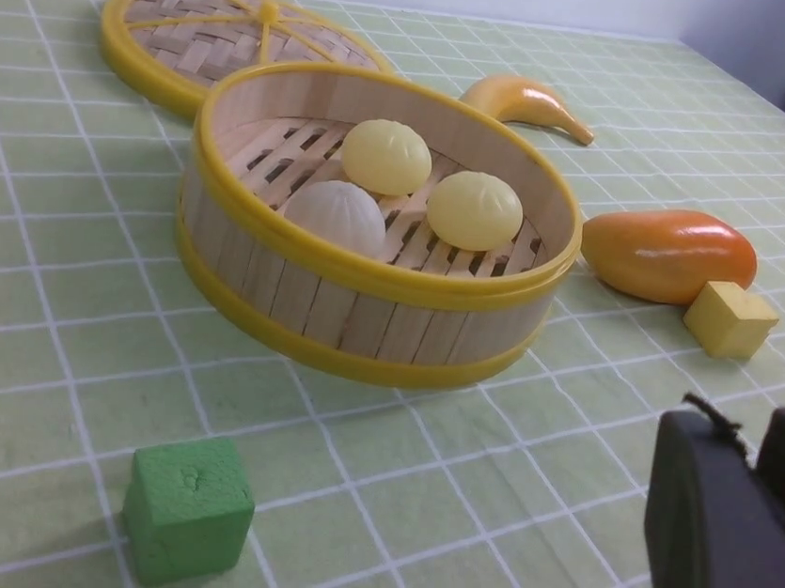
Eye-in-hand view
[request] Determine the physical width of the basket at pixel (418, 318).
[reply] 19.0cm.
